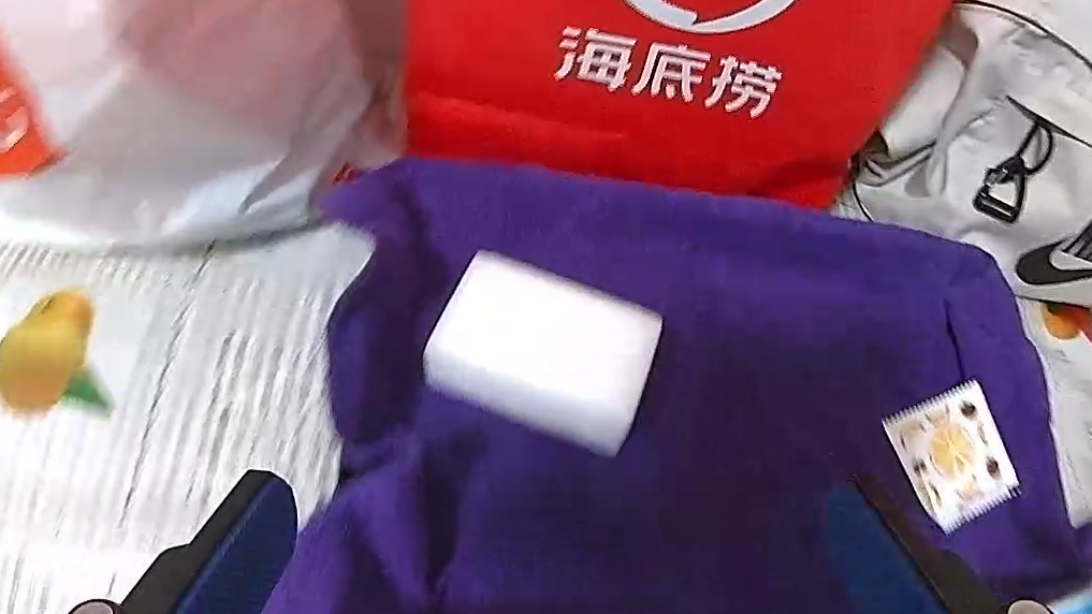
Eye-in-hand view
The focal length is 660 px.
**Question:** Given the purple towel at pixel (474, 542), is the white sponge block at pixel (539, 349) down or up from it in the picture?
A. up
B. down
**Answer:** A.

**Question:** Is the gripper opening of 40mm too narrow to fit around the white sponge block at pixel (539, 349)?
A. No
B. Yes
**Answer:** B.

